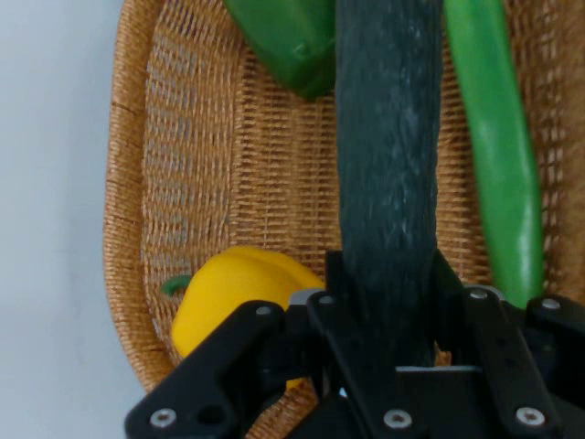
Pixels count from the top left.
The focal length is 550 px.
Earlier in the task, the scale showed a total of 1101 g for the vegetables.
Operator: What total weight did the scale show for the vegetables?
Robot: The scale showed 1101 g.
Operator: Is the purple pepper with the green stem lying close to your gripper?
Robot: The pepper with the green stem near my gripper is yellow, not purple.
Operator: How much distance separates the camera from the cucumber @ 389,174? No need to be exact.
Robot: About 15 centimeters from the camera.
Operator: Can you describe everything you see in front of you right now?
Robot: I see a brown woven basket on a pale surface, with a yellow pepper, a green pepper and a long, slim green vegetable in it. A long, dark green cucumber is between the black fingers of my gripper.
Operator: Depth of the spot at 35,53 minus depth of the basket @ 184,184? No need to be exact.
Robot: That's about 10 centimeters.
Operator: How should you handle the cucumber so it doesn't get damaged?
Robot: I should grip it firmly but gently around the middle, so it doesn't slip or bruise.
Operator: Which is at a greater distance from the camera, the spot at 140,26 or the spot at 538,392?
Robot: My answer is the spot at 140,26.
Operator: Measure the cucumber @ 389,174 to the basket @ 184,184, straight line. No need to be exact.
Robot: Approximately 24 centimeters.
